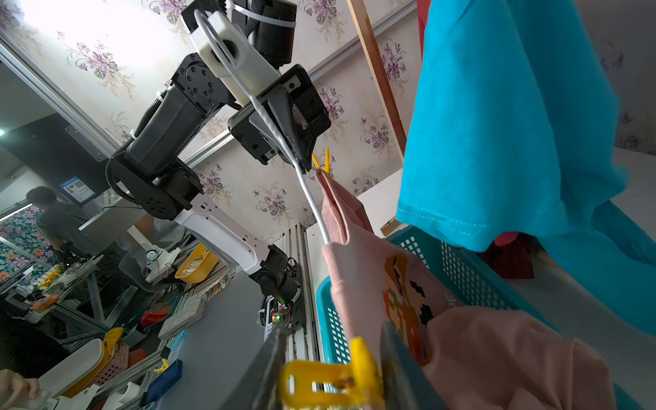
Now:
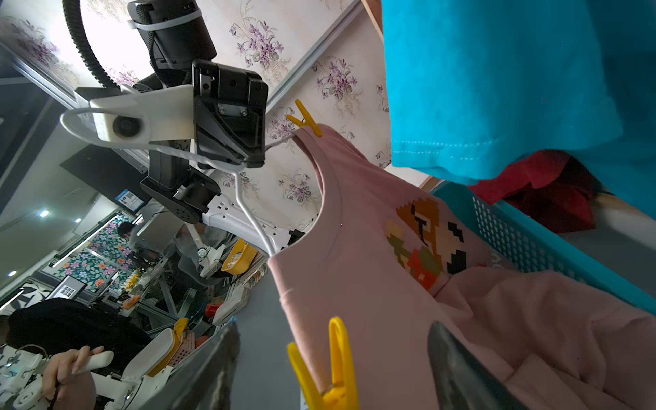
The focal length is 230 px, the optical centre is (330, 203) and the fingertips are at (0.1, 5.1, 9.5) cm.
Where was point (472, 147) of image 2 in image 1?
[470, 226]
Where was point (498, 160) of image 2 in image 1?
[487, 239]
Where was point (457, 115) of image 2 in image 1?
[462, 201]
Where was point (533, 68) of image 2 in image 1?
[518, 177]
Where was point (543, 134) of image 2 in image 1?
[518, 222]
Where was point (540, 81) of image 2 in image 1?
[521, 186]
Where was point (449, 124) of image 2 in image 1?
[454, 205]
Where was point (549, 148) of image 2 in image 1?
[521, 231]
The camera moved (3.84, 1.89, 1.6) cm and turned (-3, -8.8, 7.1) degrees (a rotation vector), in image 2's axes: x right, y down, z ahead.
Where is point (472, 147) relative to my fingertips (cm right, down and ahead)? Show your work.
In image 1: (470, 226)
Lens distortion: small
With the camera's turn undone = (470, 226) rotated by (3, 8.8, -7.1) degrees = (525, 194)
Shift in x = 525 − 472 = 53 px
Pixels from centre = 525 − 330 = 195 px
Depth = (focal length × move right − pixels from centre × move ahead) ÷ shift = (230 × 3.84 − 195 × 1.6) ÷ 53 = (883.2 − 312) ÷ 53 = 571.2 ÷ 53 = 10.8 cm
Right of the camera = (x − centre x) × depth ÷ focal length = (472 − 330) × 10.8 ÷ 230 = 6.7 cm
Down from the camera = (y − centre y) × depth ÷ focal length = (147 − 203) × 10.8 ÷ 230 = -2.6 cm
From the fingertips = (right, down, depth) − fingertips = (6.7, -2.6, 10.8) − (0.1, 5.1, 9.5) = (6.6, -7.7, 1.3) cm
If I closed now, would that point be between the fingertips? no
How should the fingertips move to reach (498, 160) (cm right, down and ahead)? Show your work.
In image 1: (487, 239)
Lens distortion: small
With the camera's turn undone = (487, 239) rotated by (3, 8.8, -7.1) degrees = (547, 206)
Shift in x = 547 − 498 = 49 px
Pixels from centre = 547 − 330 = 217 px
Depth = (focal length × move right − pixels from centre × move ahead) ÷ shift = (230 × 3.84 − 217 × 1.6) ÷ 49 = (883.2 − 347.2) ÷ 49 = 536 ÷ 49 = 10.9 cm
Right of the camera = (x − centre x) × depth ÷ focal length = (498 − 330) × 10.9 ÷ 230 = 8.0 cm
Down from the camera = (y − centre y) × depth ÷ focal length = (160 − 203) × 10.9 ÷ 230 = -2.0 cm
From the fingertips = (right, down, depth) − fingertips = (8.0, -2.0, 10.9) − (0.1, 5.1, 9.5) = (7.9, -7.1, 1.4) cm
If I closed now, would that point be between the fingertips? no
